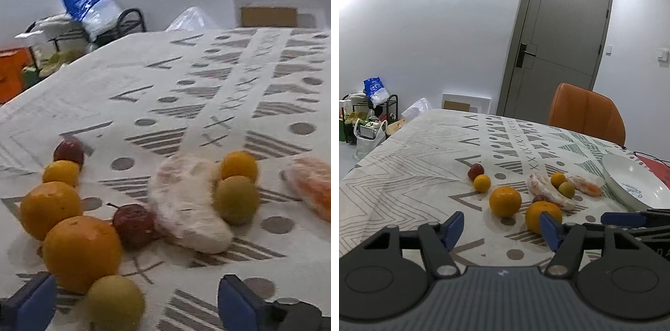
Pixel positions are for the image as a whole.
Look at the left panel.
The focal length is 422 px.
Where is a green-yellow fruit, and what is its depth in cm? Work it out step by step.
Position in the image: (116, 303)
Edge pixels: (84, 306), (145, 302)
Size in pixels = √((145 - 84)² + (306 - 302)²) = 61 px
Actual size ≈ 2.8 cm
Distance = focal length · actual size / size in pixels = 422 · 2.8 / 61 = 19.4 cm
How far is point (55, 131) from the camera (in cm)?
36.9
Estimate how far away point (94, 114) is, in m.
0.38
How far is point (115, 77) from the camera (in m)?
0.47
